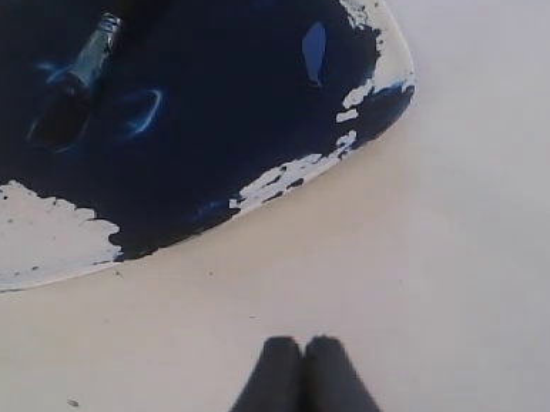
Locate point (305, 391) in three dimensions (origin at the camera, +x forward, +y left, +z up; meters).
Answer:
(0.095, -0.004, -0.025)

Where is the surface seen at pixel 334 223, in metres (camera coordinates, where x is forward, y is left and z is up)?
(0.292, -0.025, -0.007)

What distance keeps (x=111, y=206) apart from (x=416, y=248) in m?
0.126

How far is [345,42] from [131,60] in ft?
0.318

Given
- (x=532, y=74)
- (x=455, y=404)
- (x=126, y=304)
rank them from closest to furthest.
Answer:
1. (x=455, y=404)
2. (x=126, y=304)
3. (x=532, y=74)

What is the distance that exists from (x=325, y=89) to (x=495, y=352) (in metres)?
0.132

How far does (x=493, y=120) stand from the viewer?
308mm

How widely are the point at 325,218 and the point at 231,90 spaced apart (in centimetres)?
7.1

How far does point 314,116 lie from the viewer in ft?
1.000

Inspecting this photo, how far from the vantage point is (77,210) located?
0.949 feet

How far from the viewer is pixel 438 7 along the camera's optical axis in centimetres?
33.8

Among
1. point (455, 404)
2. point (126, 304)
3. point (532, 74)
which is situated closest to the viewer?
point (455, 404)

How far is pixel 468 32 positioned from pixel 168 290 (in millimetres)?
184

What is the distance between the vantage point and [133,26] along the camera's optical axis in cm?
32.1

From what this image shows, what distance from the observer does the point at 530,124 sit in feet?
1.004

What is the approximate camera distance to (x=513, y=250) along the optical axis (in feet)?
0.923

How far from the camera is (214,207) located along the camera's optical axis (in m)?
0.286

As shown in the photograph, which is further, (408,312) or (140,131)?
(140,131)

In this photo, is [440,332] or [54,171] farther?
[54,171]

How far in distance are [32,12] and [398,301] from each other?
208 mm

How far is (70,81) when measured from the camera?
31.0 centimetres

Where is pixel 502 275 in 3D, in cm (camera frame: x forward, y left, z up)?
(27.7, -9.0, -2.8)
